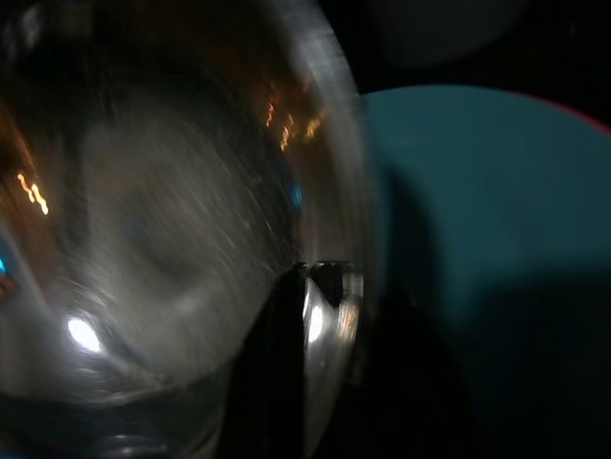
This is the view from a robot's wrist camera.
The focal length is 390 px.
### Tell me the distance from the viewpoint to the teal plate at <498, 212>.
13.2 centimeters

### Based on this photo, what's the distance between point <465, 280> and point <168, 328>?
10.1 centimeters

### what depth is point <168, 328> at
13.1 centimeters

